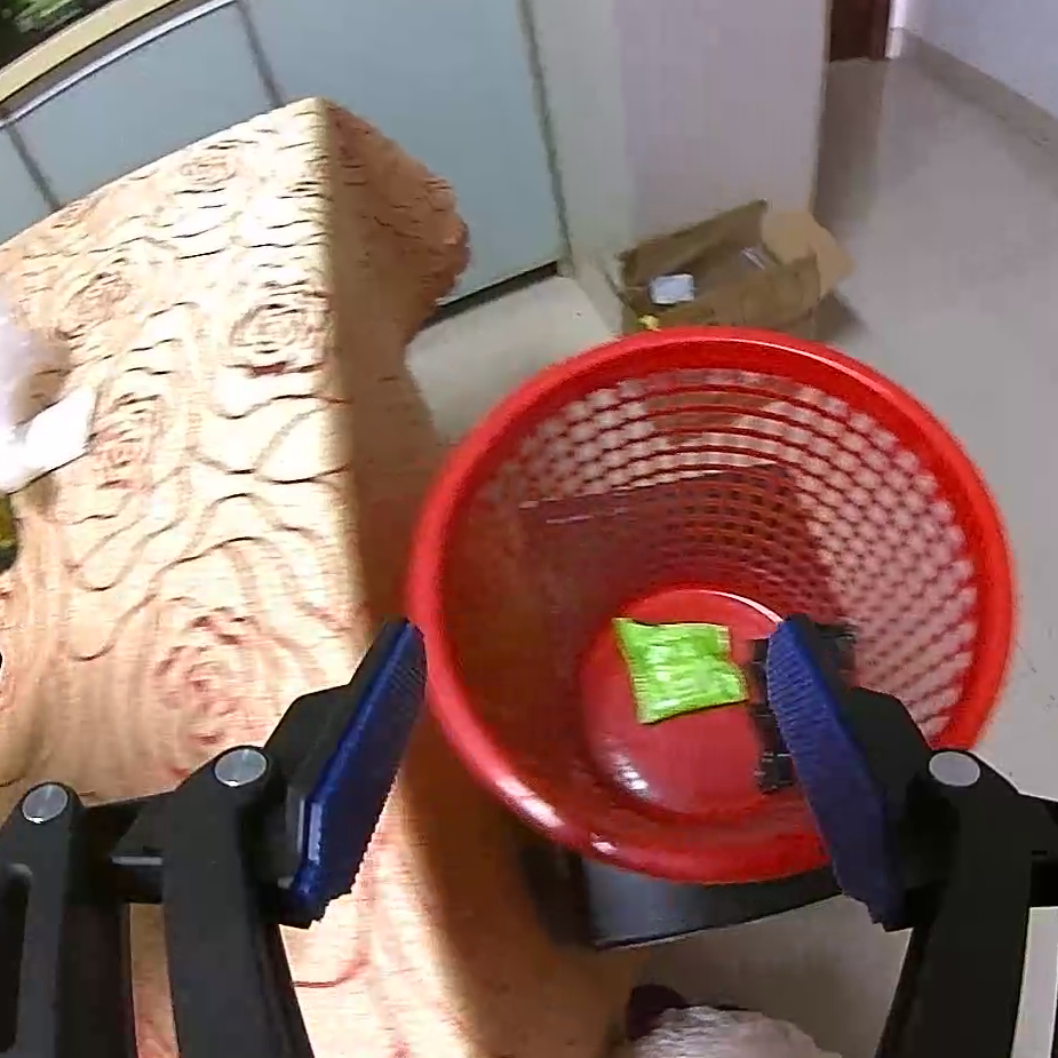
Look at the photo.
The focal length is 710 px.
Confirm or deny: the green packet at pixel <679, 668> is wider than 3 cm. Yes or no?
Answer:
yes
Which one's further back, the red basket at pixel <960, 477> or the cardboard box at pixel <737, 265>?
Answer:
the cardboard box
If you measured straight from the cardboard box at pixel <737, 265> to the red basket at pixel <960, 477> with a ruler, what would you get?
Answer:
about 78.6 cm
Where along the depth axis is the green packet at pixel <679, 668>, counting from the camera?
Answer:
about 36.1 cm
